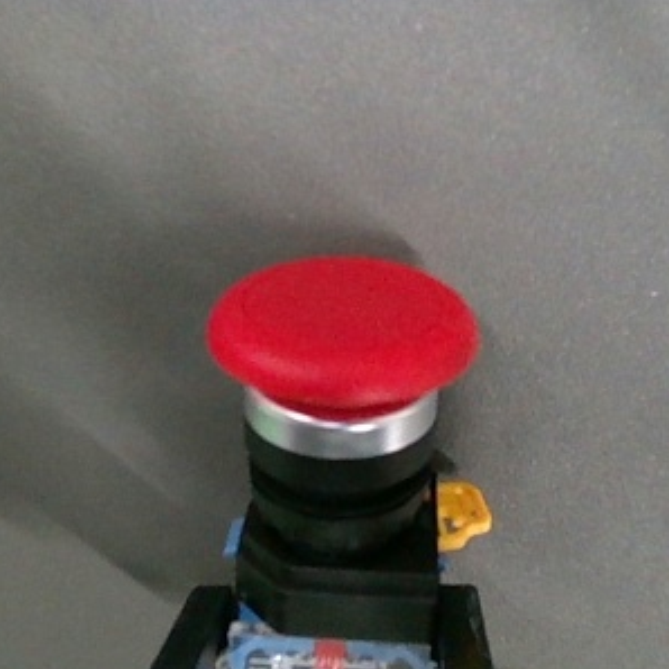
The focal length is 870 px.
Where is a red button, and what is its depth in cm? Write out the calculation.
Position in the image: (335, 335)
Opposite edges: (207, 337), (477, 337)
Apparent size = 477 - 207 = 270 px
True size: about 3.7 cm
Distance = focal length * true size / apparent size = 870 * 3.7 / 270 = 11.9 cm
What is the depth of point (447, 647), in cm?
13.5
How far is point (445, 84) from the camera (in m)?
0.124
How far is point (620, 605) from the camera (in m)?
0.161
